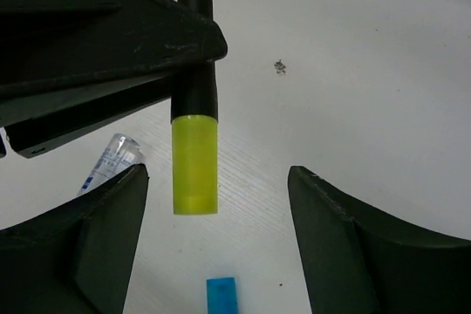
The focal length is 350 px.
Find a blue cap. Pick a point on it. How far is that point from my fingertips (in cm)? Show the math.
Where the fingertips would meet: at (216, 173), depth ≈ 14.9 cm
Blue cap: at (221, 301), depth ≈ 29.2 cm
Forward = object depth - fingertip depth = 29.2 - 14.9 = 14.3 cm
Right of the fingertips ≈ 0.5 cm
Down from the fingertips ≈ 13.0 cm
Straight-line distance = √(forward² + right² + down²) = √(14.3² + 0.5² + 13.0²) = 19.3 cm
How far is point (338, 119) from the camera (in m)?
0.384
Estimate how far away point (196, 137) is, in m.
0.111
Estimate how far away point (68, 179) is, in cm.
37.3
